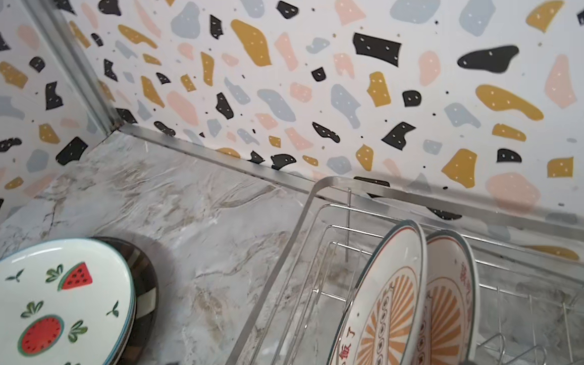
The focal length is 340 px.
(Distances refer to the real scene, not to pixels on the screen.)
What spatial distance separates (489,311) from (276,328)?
23.4cm

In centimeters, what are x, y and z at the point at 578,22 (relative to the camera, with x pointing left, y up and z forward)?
(-23.2, 12.0, 25.6)

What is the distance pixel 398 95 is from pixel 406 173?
11.0 centimetres

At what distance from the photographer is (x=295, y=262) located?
0.411m

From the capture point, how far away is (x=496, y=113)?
33.3 cm

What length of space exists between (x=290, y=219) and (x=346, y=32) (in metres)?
0.233

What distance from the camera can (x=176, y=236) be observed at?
18.81 inches

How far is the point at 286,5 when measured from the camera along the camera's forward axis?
376 millimetres

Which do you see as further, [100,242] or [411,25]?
[100,242]

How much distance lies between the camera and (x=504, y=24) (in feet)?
0.927

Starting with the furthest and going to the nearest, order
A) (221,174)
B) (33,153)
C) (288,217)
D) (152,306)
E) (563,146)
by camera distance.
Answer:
(33,153) → (221,174) → (288,217) → (152,306) → (563,146)

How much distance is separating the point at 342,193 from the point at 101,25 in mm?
437

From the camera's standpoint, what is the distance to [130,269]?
1.366ft

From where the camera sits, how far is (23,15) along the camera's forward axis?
1.824 ft

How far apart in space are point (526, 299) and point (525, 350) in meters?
0.056

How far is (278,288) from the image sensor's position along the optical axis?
1.329 feet

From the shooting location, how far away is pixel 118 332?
364mm

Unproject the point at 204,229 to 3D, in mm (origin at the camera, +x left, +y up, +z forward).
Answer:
(118, -61, 479)

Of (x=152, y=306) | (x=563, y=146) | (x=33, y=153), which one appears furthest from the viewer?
(x=33, y=153)

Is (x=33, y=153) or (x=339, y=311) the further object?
(x=33, y=153)

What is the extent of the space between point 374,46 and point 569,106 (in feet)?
0.634

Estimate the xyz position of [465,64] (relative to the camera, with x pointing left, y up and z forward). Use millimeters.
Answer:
(-171, 107, 319)

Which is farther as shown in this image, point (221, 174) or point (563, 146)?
point (221, 174)
